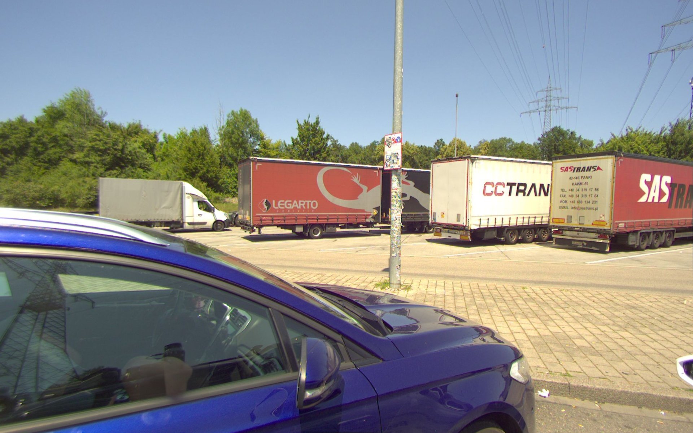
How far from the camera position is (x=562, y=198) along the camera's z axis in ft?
51.5

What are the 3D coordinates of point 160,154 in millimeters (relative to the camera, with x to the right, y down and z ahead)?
(-22935, -7591, 43253)

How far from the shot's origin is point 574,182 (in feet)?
50.4

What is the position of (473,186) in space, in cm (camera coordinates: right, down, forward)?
(558, -143, 1598)

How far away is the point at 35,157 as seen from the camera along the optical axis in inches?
1496

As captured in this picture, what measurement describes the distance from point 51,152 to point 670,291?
51.3 meters

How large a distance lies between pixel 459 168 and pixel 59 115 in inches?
2041

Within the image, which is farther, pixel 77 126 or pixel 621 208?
pixel 77 126

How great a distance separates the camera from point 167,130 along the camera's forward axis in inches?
1751

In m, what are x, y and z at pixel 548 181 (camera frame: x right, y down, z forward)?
(8.94, -1.64, 15.96)

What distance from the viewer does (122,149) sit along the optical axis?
3713cm

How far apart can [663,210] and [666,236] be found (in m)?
5.27

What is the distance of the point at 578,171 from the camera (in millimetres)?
15271

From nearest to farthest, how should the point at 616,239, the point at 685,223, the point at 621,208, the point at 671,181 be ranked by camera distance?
the point at 621,208 < the point at 616,239 < the point at 671,181 < the point at 685,223

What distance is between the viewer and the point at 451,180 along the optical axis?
16.5m

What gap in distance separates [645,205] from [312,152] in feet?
111

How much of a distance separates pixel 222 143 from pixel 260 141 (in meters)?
6.46

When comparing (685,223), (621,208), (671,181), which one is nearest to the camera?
(621,208)

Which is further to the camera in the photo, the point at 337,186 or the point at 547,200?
the point at 337,186

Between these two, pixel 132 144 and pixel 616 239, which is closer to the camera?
pixel 616 239

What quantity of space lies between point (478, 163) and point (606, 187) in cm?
491

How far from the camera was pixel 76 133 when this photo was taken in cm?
4241

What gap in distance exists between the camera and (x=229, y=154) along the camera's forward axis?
41.2 metres
